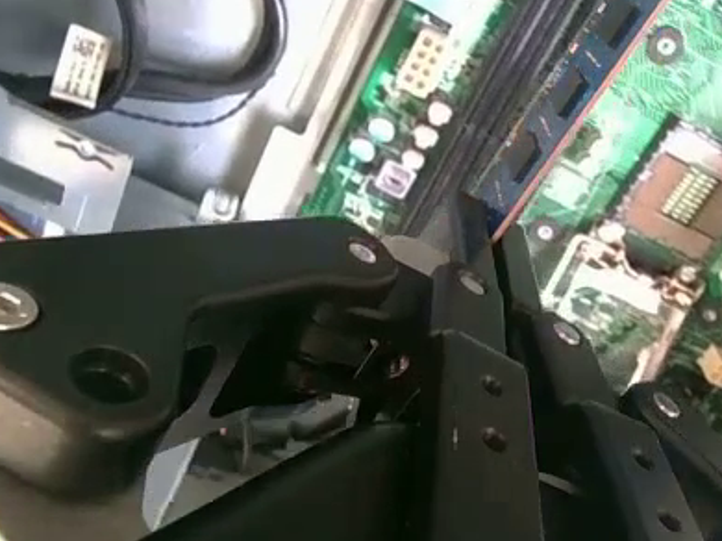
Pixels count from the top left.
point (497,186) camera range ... 16 centimeters
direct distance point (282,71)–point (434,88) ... 6 centimeters
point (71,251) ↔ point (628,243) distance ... 21 centimeters
